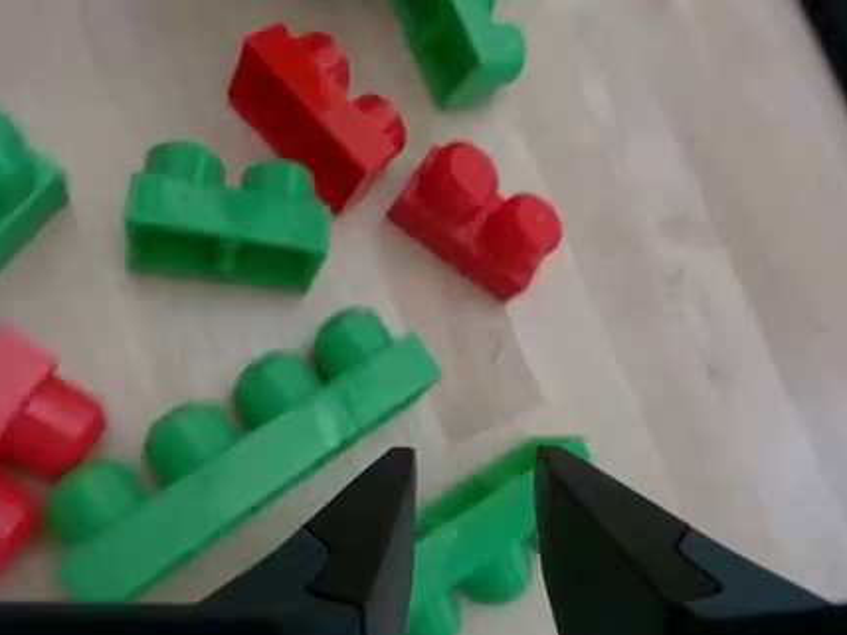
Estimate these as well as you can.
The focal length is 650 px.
Operator: If this image were rotated 180 degrees, on which side of the small green block located at (x=470, y=535) would the long green bar be, left or right?
Robot: right
Operator: Which way, left or right, should the robot turn its wrist to bring the long green bar to the middle of the picture?
Robot: left
